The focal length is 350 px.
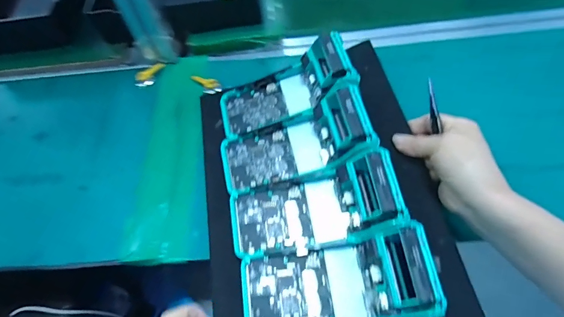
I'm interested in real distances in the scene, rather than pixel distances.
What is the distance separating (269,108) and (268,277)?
21.3 centimetres

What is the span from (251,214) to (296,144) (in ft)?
0.615

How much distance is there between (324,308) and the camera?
33.2 centimetres

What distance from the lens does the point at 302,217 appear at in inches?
14.83

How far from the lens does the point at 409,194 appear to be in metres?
0.378

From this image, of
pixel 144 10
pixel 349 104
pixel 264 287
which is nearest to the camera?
pixel 264 287

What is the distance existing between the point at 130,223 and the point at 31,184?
0.159 meters

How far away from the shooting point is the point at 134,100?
0.525 meters

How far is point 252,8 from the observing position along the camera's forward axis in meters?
0.546

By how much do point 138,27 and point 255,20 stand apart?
0.176m

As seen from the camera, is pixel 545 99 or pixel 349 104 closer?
pixel 349 104

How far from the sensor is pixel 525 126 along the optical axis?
492 mm

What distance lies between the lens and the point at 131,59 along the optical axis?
54.9 centimetres

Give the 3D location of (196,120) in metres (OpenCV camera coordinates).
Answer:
(-0.120, -0.053, 0.497)

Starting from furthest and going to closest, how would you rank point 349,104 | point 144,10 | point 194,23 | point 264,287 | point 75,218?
point 194,23, point 144,10, point 75,218, point 349,104, point 264,287

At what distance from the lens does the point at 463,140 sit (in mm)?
340

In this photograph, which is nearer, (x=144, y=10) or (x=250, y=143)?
(x=250, y=143)

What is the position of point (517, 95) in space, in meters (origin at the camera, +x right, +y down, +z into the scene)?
(0.339, -0.090, 0.511)

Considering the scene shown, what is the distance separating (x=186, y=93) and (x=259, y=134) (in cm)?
16.1

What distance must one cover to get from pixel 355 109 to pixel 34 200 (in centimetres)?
40.7

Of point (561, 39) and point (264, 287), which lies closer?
point (264, 287)

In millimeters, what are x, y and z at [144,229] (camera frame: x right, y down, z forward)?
(-159, 82, 411)

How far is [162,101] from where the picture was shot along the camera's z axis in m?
0.523
